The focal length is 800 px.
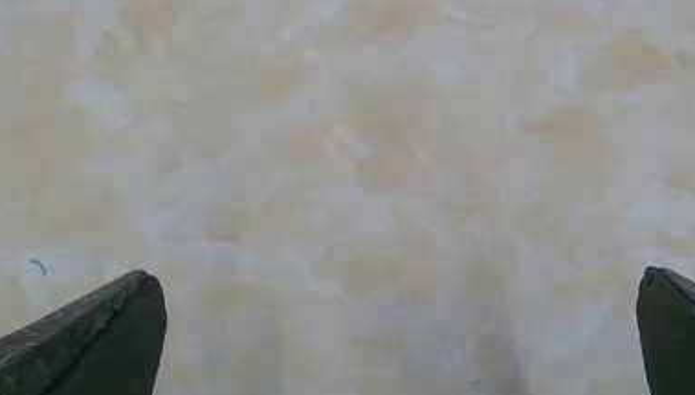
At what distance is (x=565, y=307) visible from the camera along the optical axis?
8.62 inches

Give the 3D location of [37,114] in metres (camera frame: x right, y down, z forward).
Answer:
(-0.096, -0.026, 0.256)

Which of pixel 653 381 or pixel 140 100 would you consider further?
pixel 140 100

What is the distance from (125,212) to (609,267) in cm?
14.2

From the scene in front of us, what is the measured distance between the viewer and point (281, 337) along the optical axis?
217 mm

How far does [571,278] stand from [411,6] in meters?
0.114

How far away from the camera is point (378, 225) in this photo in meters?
0.234

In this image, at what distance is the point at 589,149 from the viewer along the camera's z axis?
0.811 ft

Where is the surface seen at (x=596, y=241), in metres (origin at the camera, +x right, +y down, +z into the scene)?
(0.074, 0.013, 0.230)

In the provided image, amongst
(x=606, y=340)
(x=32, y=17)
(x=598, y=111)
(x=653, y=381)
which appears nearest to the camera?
(x=653, y=381)

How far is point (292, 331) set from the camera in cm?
21.7

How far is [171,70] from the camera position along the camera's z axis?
10.42 inches

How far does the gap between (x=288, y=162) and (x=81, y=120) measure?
0.219 feet

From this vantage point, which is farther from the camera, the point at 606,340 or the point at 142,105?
the point at 142,105

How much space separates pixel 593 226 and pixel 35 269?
16.0 cm

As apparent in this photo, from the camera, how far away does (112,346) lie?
127 millimetres

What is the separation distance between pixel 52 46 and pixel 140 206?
0.072 metres

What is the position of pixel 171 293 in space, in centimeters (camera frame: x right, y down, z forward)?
(-4.8, 2.6, 22.4)

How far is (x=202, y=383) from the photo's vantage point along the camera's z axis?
0.211 metres

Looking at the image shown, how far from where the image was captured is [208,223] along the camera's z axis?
0.770 feet

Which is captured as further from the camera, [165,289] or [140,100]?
[140,100]

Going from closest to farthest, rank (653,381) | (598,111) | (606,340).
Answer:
(653,381), (606,340), (598,111)

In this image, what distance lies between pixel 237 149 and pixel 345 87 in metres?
0.041
